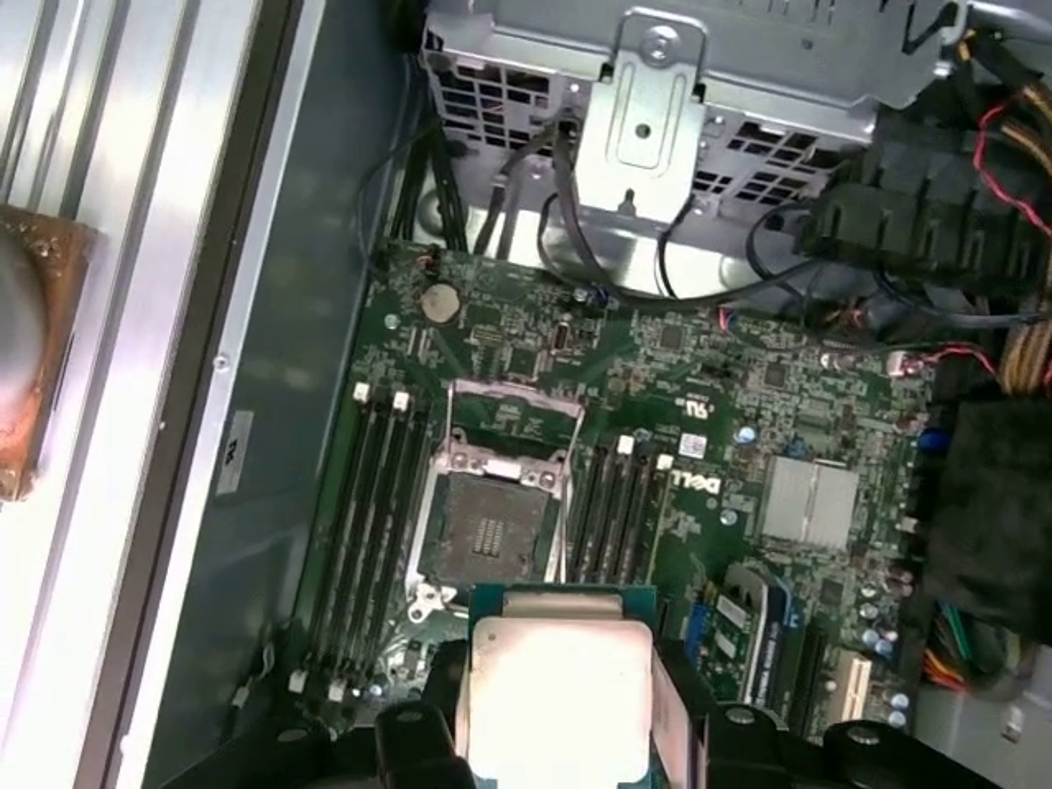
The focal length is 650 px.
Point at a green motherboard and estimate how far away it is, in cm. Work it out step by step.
Position in the image: (538, 431)
Edge pixels: (326, 471), (900, 509)
Size in pixels = sqrt((900 - 326)^2 + (509 - 471)^2) = 575 px
Physical size ≈ 30.3 cm
Depth = focal length * physical size / size in pixels = 650 * 30.3 / 575 = 34.3 cm
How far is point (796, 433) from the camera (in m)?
0.344
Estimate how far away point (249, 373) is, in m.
0.203
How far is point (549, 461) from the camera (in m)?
0.342
